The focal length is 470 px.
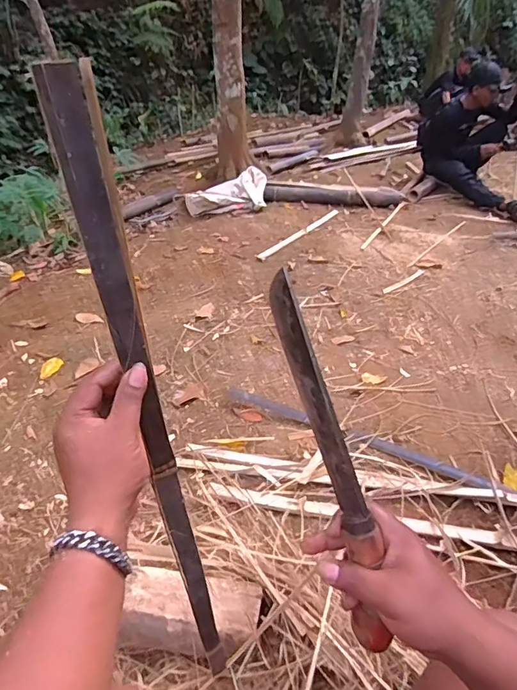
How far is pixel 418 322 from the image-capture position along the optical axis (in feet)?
6.25

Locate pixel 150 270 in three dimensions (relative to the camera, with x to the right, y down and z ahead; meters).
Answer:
(-0.503, -0.348, 2.174)

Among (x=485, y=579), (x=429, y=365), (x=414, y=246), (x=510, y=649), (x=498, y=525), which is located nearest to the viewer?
(x=510, y=649)

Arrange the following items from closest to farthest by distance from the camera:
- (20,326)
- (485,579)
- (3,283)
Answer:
(485,579), (20,326), (3,283)

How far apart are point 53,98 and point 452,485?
4.067 feet

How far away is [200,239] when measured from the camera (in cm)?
249.4

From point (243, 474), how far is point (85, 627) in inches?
35.47

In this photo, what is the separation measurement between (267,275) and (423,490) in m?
1.29

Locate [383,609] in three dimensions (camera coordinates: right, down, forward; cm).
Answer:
(9.7, 20.5, 36.1)

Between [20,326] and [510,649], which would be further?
[20,326]

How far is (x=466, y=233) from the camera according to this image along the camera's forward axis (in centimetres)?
266.5

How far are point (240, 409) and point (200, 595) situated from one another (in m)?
0.80

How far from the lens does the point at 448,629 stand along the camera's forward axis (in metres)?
0.35

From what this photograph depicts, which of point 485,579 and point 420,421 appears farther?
point 420,421

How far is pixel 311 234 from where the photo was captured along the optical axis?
2.62 meters

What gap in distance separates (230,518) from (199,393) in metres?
0.50

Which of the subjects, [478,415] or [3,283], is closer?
[478,415]

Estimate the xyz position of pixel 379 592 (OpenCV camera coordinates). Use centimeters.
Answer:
(9.5, 19.3, 36.3)

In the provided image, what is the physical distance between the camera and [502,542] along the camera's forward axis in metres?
1.11

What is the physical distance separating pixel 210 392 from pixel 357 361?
54.9 centimetres

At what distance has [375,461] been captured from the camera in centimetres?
126.4

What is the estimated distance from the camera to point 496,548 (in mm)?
1105

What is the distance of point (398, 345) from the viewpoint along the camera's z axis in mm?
1784
